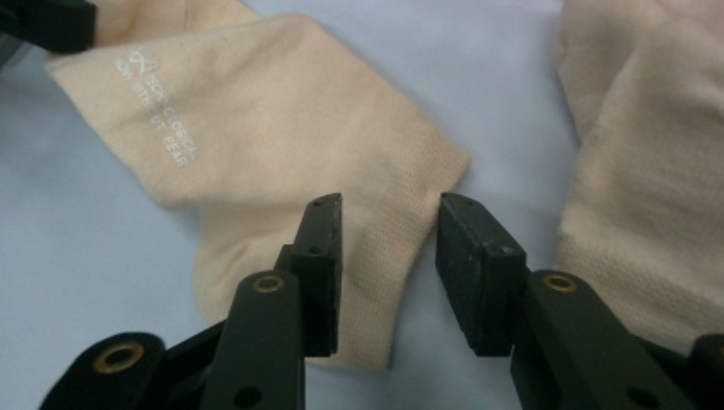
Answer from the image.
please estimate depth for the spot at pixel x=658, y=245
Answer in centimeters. 8.1 cm
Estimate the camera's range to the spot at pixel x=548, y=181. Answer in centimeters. 11.2 cm
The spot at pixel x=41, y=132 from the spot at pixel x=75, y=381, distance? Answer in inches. 6.7 in
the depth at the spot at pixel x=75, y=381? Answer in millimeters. 51 mm
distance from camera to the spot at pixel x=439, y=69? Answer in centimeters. 13.1 cm
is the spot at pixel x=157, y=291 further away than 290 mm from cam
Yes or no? No
